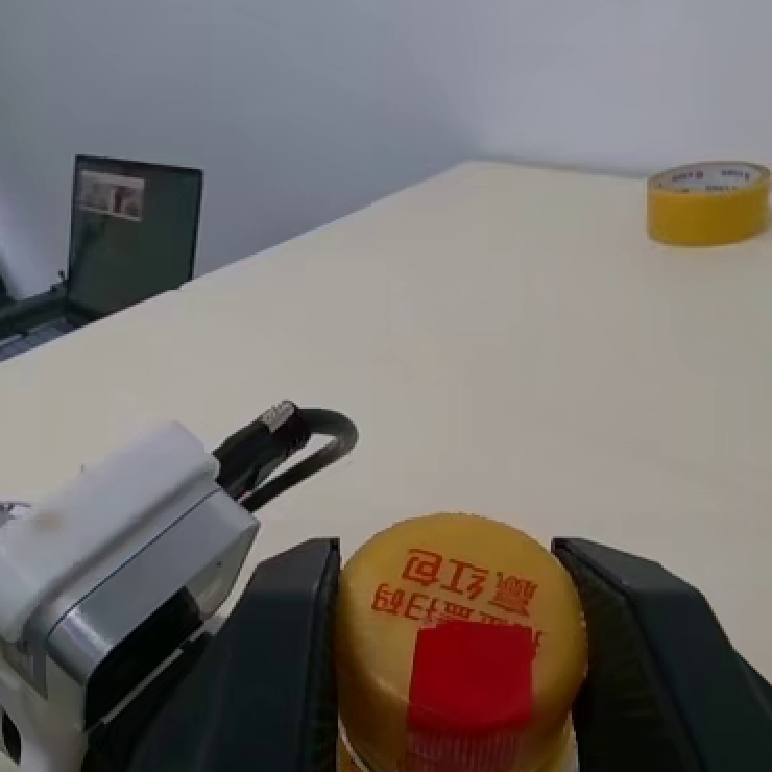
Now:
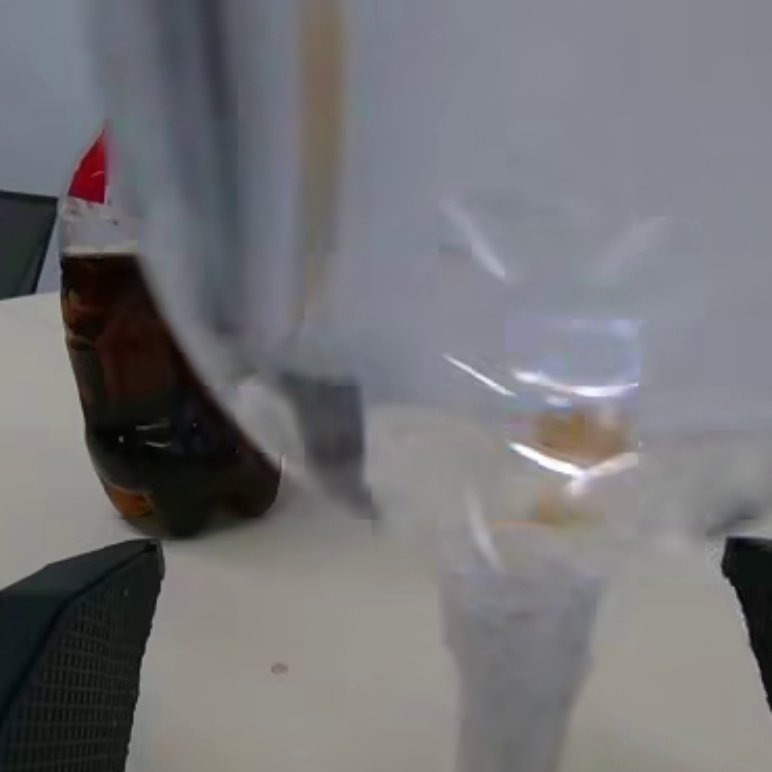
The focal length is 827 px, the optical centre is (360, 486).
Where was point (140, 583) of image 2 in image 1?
on the gripper
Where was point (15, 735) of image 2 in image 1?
on the gripper
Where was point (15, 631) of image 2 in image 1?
on the gripper
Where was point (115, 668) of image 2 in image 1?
on the gripper
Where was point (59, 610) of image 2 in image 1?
on the gripper
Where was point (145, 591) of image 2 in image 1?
on the gripper
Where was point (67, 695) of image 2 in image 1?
on the gripper
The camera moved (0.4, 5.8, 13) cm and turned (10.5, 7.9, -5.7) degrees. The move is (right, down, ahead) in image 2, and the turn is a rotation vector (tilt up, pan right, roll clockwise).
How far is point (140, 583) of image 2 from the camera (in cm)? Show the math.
In image 1: it moves with the camera, so can't triangulate
Estimated depth ≈ 9.3 cm
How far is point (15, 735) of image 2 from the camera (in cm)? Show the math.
In image 1: it moves with the camera, so can't triangulate
Estimated depth ≈ 6.2 cm
